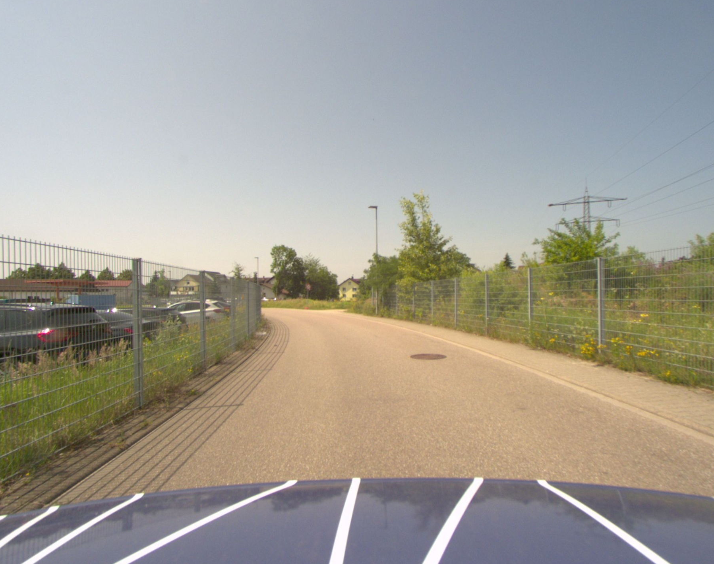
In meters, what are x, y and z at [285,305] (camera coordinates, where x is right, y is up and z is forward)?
(-9.56, -3.12, 48.33)

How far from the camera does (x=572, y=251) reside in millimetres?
16862

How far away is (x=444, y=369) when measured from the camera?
783cm

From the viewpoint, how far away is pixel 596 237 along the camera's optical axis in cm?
1740

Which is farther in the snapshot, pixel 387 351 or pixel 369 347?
pixel 369 347

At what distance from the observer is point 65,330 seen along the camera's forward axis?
368cm

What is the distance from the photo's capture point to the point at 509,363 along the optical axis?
26.6 feet

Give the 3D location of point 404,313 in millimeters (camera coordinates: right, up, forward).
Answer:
(2748, -1834, 20694)

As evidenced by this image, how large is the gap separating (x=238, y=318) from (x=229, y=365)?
7.46ft

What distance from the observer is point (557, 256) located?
1730 centimetres

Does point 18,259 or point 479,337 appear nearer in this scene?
point 18,259

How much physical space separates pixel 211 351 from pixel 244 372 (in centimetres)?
86

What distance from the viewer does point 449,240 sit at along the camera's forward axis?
20200 mm

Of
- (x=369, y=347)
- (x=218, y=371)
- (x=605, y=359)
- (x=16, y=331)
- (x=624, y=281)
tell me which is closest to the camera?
(x=16, y=331)

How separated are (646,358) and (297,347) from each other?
29.2ft

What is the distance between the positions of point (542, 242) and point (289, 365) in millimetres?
14889

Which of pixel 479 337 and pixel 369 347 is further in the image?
pixel 479 337

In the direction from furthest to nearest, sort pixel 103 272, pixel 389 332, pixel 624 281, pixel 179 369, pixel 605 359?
pixel 624 281
pixel 389 332
pixel 605 359
pixel 179 369
pixel 103 272

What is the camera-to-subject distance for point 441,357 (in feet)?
30.5

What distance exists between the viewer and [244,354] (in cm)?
1039

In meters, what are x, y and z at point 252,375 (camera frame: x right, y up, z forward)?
(-2.24, -2.02, 7.76)

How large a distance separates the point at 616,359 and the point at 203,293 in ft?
26.6

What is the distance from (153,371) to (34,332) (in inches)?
119
